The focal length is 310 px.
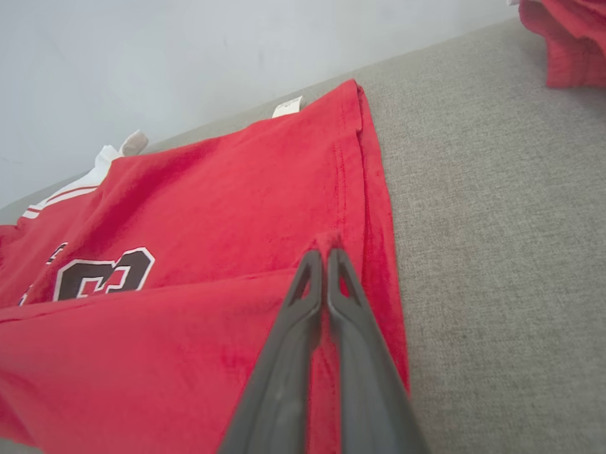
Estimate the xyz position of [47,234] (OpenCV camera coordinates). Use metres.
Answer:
(-0.243, 0.008, 0.316)

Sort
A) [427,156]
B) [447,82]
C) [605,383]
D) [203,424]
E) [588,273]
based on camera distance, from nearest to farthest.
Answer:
[605,383], [588,273], [203,424], [427,156], [447,82]

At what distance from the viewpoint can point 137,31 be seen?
46.8cm

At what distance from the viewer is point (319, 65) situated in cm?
47.1

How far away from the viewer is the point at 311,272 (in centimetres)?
9.3

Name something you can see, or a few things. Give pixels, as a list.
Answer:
- red hem (326, 242)

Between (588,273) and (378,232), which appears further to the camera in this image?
(378,232)

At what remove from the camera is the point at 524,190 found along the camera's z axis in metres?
0.140

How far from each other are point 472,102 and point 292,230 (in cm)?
14.4

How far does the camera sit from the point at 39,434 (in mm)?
166

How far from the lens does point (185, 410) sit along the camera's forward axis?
0.138 m

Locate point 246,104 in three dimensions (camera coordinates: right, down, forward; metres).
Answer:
(-0.089, -0.195, 0.527)

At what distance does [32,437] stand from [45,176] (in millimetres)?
664

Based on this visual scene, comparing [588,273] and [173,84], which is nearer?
[588,273]

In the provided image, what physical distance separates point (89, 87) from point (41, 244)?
1.119ft

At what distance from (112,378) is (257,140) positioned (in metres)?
0.182

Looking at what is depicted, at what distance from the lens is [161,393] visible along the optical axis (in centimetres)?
14.5

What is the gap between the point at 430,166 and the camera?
17.4 cm
